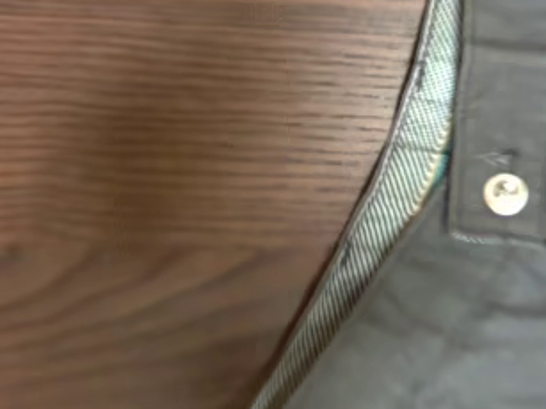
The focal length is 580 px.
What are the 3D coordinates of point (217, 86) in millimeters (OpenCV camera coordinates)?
(-19, -43, 218)

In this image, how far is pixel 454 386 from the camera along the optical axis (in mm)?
231

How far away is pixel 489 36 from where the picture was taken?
207mm

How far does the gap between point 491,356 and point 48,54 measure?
20.6 cm

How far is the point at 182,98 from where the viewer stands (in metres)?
0.22

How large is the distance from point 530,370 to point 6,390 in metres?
0.22

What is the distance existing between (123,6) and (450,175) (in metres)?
0.13

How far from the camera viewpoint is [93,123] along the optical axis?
8.79 inches

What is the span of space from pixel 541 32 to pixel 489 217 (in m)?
0.07

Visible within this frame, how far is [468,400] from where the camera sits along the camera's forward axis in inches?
9.12

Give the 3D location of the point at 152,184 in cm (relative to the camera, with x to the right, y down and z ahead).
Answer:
(-4.5, -0.7, 22.5)

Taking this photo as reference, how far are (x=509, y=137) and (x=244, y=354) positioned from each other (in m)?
0.14

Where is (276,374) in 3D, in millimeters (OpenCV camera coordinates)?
(2, 70, 235)

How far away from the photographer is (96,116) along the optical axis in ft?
0.73

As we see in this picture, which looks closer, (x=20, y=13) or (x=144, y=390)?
(x=20, y=13)

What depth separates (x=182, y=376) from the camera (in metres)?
0.24

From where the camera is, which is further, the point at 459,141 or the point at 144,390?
the point at 144,390

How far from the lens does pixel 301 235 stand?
8.84 inches

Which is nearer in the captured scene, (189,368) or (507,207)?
(507,207)

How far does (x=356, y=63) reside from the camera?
213 millimetres
